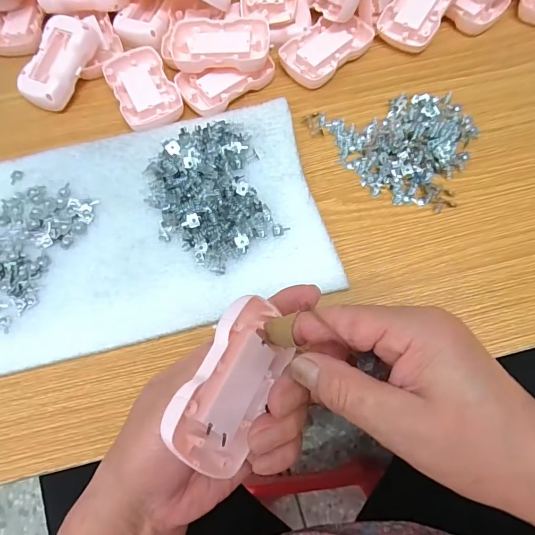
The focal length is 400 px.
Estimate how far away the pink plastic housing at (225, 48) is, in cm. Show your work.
Opposite edges: (168, 46), (269, 45)
Real size: about 9.3 cm
Size in pixels = sqrt((269 - 168)^2 + (46 - 45)^2) = 101 px
Depth = focal length * real size / size in pixels = 400 * 9.3 / 101 = 36.8 cm
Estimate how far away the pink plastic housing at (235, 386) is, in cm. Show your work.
Opposite edges: (270, 303), (189, 466)
Real size: about 9.8 cm
Size in pixels = sqrt((270 - 189)^2 + (466 - 303)^2) = 182 px
Depth = focal length * real size / size in pixels = 400 * 9.8 / 182 = 21.5 cm
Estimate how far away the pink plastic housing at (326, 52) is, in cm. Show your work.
Opposite edges: (290, 76), (362, 20)
Real size: about 8.7 cm
Size in pixels = sqrt((362 - 290)^2 + (76 - 20)^2) = 91 px
Depth = focal length * real size / size in pixels = 400 * 8.7 / 91 = 38.2 cm
